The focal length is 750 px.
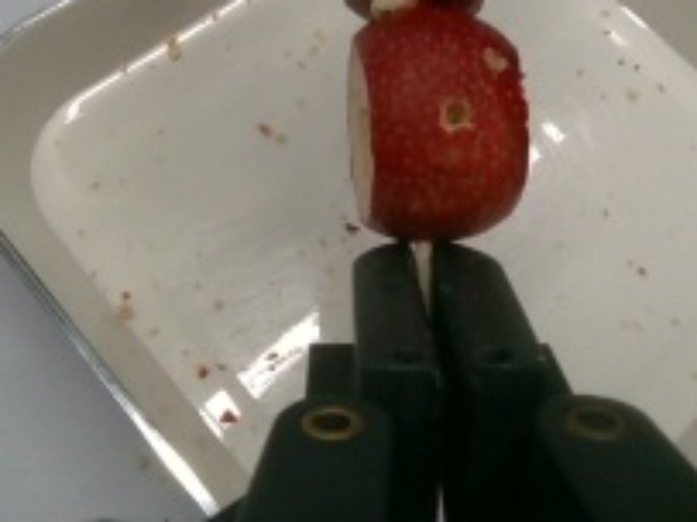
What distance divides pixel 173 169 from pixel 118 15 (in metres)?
0.03

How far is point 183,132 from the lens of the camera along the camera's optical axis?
0.15 metres

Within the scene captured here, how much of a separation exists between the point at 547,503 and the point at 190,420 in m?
0.08

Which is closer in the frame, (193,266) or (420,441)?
(420,441)

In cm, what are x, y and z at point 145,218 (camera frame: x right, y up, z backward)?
(-3.9, 0.8, -14.5)

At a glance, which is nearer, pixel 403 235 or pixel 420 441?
pixel 420 441

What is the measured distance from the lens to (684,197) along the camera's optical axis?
0.16m

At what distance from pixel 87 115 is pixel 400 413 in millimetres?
107

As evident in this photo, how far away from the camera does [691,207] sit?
0.16 m

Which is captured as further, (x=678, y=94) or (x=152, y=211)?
(x=678, y=94)

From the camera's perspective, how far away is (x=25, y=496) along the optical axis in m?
0.13

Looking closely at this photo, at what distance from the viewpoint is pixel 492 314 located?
82 mm

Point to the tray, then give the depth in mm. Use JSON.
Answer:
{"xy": [18, 218], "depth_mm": 136}

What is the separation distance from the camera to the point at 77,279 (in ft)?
0.45

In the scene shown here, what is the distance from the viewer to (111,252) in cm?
14.2

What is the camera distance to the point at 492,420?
0.238 feet

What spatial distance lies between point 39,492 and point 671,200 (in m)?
0.14

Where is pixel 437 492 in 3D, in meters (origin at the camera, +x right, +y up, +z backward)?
(0.009, -0.024, -0.077)
